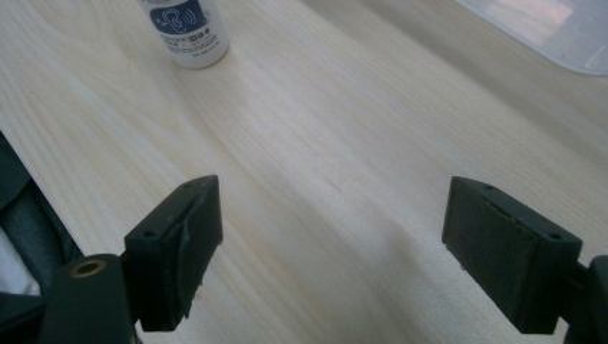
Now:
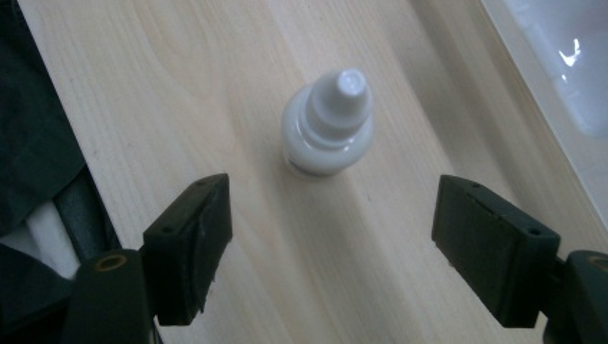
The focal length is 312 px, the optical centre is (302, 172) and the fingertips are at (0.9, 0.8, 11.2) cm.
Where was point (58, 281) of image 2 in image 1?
[11, 298]
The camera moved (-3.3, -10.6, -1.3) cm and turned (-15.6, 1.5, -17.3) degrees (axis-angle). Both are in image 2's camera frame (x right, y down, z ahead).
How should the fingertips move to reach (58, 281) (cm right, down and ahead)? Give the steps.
Match in image 1: (11, 298)
Lens distortion: small
With the camera's turn undone = (11, 298) rotated by (15.6, -1.5, 17.3) degrees = (-6, 120)
Disparity in y = 120 - 281 = -161 px
Pixels from centre = 120 - 172 = -52 px
Depth = (focal length · move down - pixels from centre · move ahead) / disparity = (312 · (-10.6) - (-52) · (-1.3)) / (-161) = (-3307.2 - 67.6) / (-161) = -3374.8 / (-161) = 21.0 cm
Right of the camera ≈ -16.6 cm
Down from the camera ≈ 7.4 cm
Offset = (right, down, depth) - fingertips = (-16.6, 7.4, 21.0) - (0.9, 0.8, 11.2) = (-17.5, 6.6, 9.8) cm
Is that point where the fingertips would close? no
